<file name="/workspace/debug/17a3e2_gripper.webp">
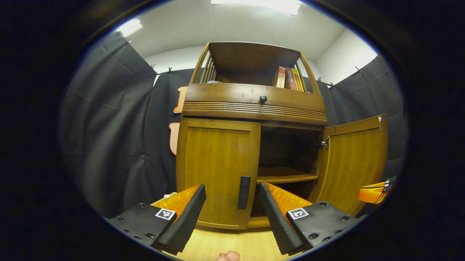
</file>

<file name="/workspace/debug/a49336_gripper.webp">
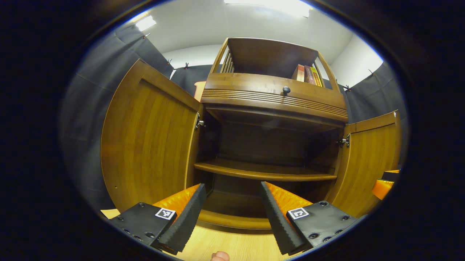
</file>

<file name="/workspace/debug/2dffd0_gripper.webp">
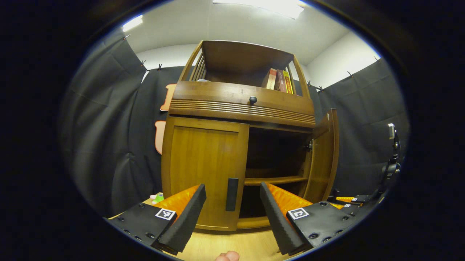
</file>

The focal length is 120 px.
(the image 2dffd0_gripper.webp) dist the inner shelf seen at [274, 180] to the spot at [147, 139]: 99.6 centimetres
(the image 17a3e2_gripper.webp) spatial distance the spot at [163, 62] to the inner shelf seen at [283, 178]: 222.1 centimetres
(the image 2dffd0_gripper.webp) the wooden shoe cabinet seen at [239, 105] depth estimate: 37.8 centimetres
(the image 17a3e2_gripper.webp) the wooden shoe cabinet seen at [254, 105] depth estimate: 38.1 centimetres
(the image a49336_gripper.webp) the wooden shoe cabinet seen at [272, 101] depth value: 33.9 centimetres
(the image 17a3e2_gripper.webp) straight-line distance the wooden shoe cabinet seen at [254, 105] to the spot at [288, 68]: 47.5 centimetres
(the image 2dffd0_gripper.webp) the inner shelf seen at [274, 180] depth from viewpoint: 38.2 centimetres
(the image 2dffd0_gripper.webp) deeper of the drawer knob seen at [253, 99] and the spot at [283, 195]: the drawer knob seen at [253, 99]
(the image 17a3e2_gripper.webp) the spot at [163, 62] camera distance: 133.7 centimetres
